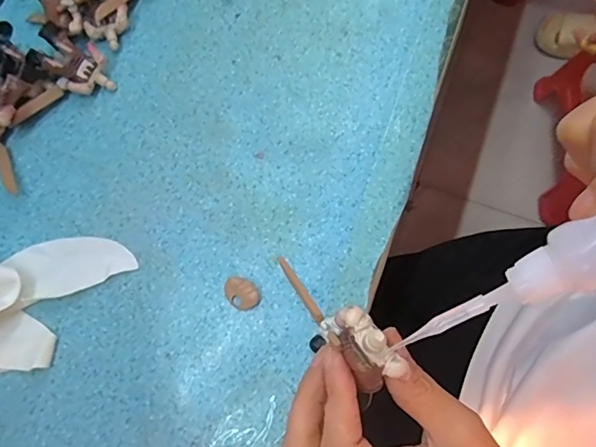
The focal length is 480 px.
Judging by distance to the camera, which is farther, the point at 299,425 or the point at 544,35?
the point at 544,35

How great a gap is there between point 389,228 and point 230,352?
13.6 centimetres

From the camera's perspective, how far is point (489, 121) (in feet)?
3.603

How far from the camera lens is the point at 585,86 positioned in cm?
91.4

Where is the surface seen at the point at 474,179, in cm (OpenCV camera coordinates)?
(40.2, -10.1, 107.9)

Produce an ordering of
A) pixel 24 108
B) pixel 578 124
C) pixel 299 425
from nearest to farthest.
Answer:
1. pixel 578 124
2. pixel 299 425
3. pixel 24 108

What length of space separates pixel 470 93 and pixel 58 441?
41.30 inches

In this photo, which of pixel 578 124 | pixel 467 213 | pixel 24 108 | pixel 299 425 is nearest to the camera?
pixel 578 124

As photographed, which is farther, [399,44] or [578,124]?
[399,44]

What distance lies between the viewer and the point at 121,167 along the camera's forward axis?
35.3 cm

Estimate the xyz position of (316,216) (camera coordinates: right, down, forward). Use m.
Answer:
(0.013, -0.005, 0.337)

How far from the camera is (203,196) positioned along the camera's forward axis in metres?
0.345

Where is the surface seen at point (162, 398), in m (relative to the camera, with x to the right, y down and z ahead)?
(-0.087, 0.112, 0.313)

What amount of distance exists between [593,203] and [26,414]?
34.7 cm

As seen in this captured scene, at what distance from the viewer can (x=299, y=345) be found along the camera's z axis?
1.039 feet

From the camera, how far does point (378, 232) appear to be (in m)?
0.333

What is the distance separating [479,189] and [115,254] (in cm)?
91.9

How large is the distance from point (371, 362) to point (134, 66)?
0.298 m

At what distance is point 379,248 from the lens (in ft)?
1.082

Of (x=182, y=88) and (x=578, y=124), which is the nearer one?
(x=578, y=124)

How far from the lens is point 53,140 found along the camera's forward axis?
36.0 centimetres

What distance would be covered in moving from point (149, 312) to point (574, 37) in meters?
1.115

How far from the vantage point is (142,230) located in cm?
34.1
